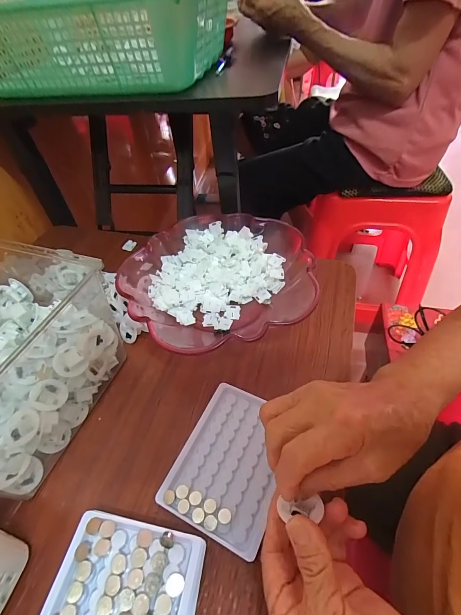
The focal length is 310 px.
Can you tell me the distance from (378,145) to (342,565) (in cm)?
68.8

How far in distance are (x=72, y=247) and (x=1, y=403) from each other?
29.9 cm

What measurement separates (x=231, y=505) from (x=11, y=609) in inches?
7.52

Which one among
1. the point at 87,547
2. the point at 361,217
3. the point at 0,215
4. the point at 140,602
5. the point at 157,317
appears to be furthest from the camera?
the point at 361,217

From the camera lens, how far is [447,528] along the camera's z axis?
258 mm

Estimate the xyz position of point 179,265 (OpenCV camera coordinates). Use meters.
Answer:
(-0.076, -0.062, 0.467)

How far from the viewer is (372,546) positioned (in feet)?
1.276

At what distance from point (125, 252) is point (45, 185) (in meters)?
0.202

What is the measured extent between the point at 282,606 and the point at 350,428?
12.2 cm

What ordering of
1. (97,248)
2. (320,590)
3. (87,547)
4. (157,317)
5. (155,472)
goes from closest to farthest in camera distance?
(320,590)
(87,547)
(155,472)
(157,317)
(97,248)

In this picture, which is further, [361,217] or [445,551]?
[361,217]

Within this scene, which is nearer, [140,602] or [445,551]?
[140,602]

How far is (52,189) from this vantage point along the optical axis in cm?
58.3

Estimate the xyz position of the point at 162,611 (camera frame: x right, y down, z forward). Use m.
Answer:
(-0.045, 0.202, 0.208)

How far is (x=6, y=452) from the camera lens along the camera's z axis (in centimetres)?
29.6

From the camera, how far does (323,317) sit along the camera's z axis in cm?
41.6

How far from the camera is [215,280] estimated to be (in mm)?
444

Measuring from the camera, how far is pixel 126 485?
0.988 feet

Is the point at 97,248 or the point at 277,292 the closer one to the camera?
the point at 277,292

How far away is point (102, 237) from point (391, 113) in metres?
0.599

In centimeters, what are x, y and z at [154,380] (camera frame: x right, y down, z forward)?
(-9.1, 8.8, 37.4)

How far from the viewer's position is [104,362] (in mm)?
355

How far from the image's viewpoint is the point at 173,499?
27.9 centimetres
